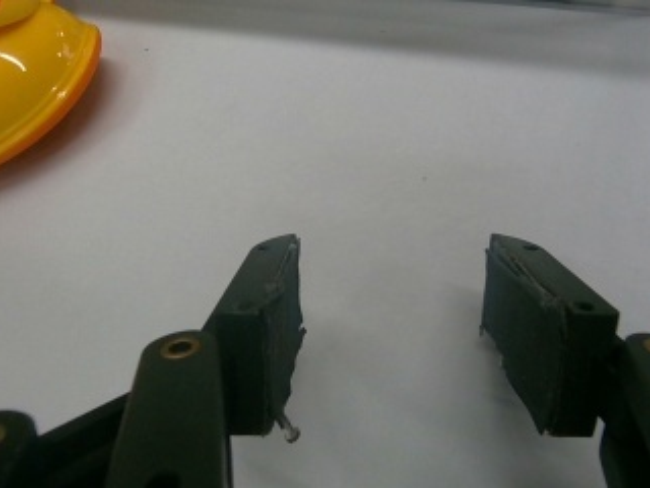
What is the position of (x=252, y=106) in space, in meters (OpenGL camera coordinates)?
(-0.028, 0.055, -0.179)

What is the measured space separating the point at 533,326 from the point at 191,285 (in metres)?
0.10

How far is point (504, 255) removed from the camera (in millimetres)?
84

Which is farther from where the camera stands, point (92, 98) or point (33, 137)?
point (92, 98)

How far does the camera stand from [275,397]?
7.3 cm

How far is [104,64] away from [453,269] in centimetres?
19.7

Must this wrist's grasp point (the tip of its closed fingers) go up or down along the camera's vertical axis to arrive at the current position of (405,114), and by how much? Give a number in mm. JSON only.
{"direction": "up", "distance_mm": 53}

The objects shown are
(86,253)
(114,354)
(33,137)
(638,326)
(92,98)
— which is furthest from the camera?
(92,98)

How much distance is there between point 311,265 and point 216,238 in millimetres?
35

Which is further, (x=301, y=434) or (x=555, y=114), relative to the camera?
(x=555, y=114)

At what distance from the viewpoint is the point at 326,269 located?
13.1 centimetres

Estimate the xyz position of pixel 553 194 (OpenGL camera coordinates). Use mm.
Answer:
(69, 15, -128)

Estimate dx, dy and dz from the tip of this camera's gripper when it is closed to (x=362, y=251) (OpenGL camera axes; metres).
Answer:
(-0.005, 0.004, -0.021)

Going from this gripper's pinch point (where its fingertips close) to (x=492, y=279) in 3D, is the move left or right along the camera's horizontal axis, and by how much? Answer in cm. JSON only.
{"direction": "right", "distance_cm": 1.8}

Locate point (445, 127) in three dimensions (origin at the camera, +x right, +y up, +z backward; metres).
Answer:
(0.043, 0.041, -0.152)

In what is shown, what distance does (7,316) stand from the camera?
0.15m

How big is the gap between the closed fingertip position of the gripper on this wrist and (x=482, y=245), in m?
0.03

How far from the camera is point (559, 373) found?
0.07 m

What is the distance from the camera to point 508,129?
146mm

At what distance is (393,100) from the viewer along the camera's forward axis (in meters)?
0.16

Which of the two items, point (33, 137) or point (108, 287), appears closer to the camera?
point (108, 287)

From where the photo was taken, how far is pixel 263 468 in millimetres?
105

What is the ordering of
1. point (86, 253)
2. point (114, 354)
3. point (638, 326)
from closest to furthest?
1. point (638, 326)
2. point (114, 354)
3. point (86, 253)

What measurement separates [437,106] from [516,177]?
0.138ft

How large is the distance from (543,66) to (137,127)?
162mm

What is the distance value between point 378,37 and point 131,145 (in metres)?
0.11

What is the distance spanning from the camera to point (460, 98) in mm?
158
